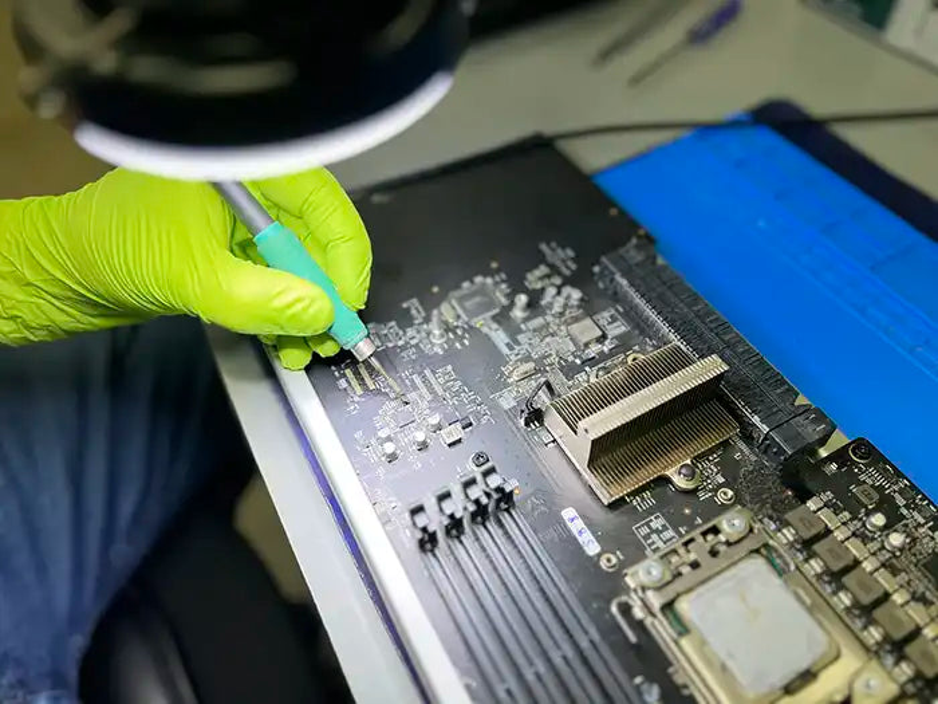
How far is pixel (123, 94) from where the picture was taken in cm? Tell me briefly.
Pixel (123, 94) is at a depth of 29.5 centimetres.
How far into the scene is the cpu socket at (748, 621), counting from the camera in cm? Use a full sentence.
Judging by eye, the cpu socket at (748, 621) is 35.8 centimetres from the camera.
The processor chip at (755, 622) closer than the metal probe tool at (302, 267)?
yes
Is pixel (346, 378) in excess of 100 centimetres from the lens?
no
